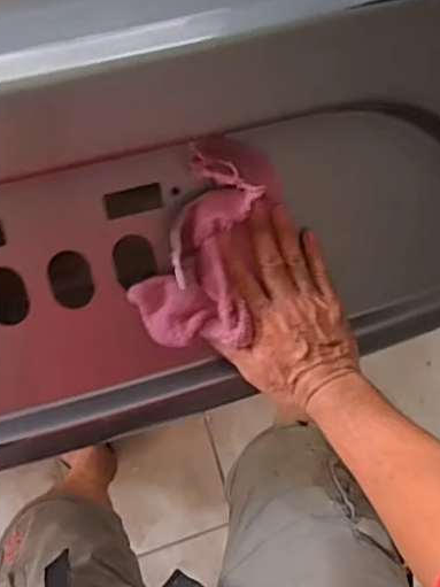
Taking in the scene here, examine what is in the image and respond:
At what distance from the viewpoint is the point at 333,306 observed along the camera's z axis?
0.577 m

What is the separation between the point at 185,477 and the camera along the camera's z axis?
1.285 meters

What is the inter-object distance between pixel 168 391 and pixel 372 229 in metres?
0.460

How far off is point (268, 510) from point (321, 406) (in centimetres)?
22.1

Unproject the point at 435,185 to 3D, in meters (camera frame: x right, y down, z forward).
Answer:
(0.291, -0.145, 0.897)

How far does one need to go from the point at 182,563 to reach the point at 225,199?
967 millimetres

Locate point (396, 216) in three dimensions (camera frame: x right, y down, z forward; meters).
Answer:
(0.246, -0.107, 0.925)

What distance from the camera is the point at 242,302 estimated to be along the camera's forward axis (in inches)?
21.67

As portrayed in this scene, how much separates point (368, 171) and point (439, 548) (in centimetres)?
63.4

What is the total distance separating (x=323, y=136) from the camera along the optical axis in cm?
94.1

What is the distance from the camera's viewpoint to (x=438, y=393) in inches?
52.86

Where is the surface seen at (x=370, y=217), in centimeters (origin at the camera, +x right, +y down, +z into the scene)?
(21.4, -10.7, 94.3)

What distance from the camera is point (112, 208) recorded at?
549 mm

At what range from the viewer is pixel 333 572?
0.591m

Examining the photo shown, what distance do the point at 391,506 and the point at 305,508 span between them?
242 millimetres

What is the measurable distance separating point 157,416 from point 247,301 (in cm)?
15.0

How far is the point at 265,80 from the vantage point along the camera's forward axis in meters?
0.732

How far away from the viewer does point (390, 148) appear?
91.4 centimetres
